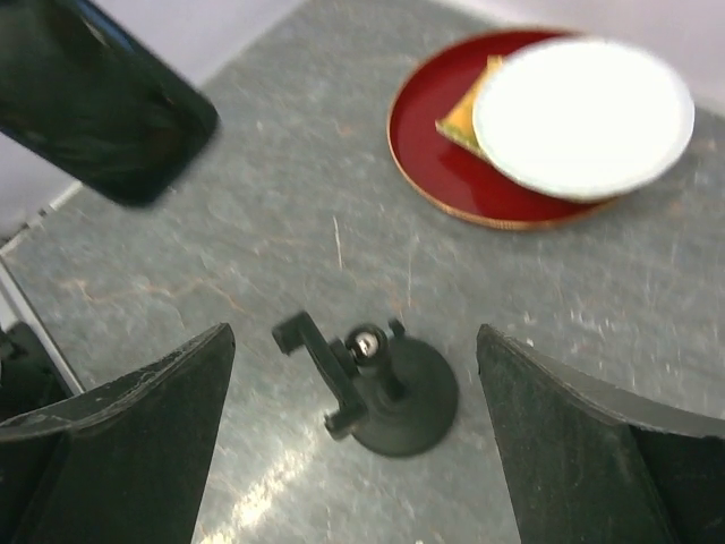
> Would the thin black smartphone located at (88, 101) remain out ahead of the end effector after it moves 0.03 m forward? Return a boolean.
true
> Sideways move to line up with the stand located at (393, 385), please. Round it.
right: 0.03 m
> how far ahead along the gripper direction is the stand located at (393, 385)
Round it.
roughly 0.10 m
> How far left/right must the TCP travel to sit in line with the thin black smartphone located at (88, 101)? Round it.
left: 0.10 m
